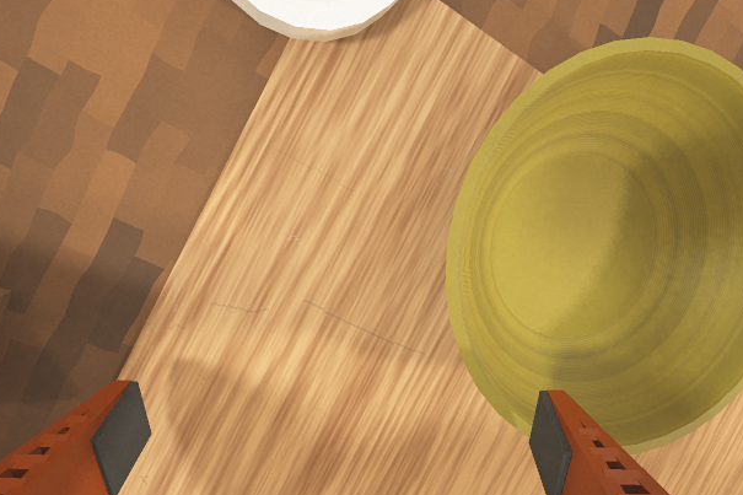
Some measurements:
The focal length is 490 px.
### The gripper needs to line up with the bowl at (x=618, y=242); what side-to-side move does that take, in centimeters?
For the bowl at (x=618, y=242): 8.7 cm to the right.

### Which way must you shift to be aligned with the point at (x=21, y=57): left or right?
Left, judging by the image.

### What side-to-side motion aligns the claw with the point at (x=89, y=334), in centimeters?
From here, 6.7 cm to the left.

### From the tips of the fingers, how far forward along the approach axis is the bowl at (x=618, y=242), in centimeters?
5.5 cm forward.

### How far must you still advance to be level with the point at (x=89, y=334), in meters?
Looks like 0.014 m.

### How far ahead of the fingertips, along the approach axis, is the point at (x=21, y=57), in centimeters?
3.4 cm from the fingertips.

